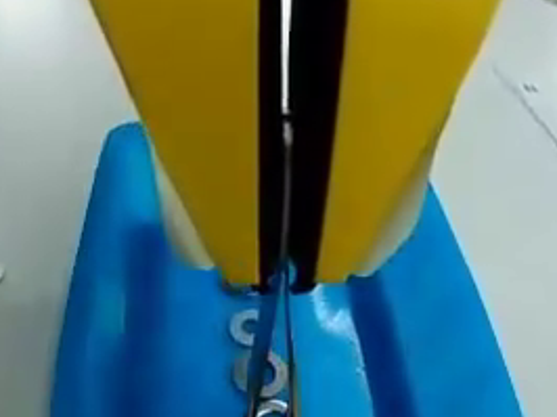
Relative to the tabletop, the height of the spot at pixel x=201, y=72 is 13.0cm.
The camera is 15.1cm above the tabletop.
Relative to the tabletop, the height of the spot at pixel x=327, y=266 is 11.1cm.
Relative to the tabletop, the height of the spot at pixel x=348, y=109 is 12.7cm.
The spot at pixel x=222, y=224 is 11.6cm above the tabletop.
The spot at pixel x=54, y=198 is 0.0cm above the tabletop.
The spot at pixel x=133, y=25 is 13.4cm above the tabletop.
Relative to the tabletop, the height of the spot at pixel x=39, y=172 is 0.0cm.
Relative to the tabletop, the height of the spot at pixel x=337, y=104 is 12.8cm.
